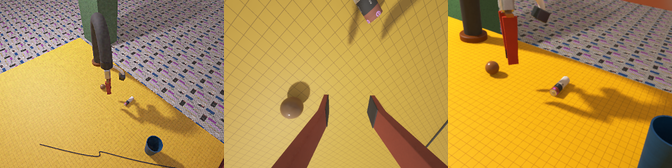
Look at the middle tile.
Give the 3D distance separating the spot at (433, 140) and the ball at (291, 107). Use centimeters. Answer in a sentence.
Between the spot at (433, 140) and the ball at (291, 107), the distance is 41.8 cm.
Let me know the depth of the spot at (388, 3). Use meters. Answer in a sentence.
The spot at (388, 3) has a depth from the camera of 0.139 m.
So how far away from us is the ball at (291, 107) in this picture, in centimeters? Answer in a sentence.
The ball at (291, 107) lies at roughly 14.8 cm from the camera.
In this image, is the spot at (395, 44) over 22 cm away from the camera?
No
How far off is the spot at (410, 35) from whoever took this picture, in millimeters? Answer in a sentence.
Relative to the camera, the spot at (410, 35) sits at a depth of 161 mm.
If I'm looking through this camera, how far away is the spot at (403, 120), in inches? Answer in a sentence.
The spot at (403, 120) has a depth from the camera of 9.7 in.
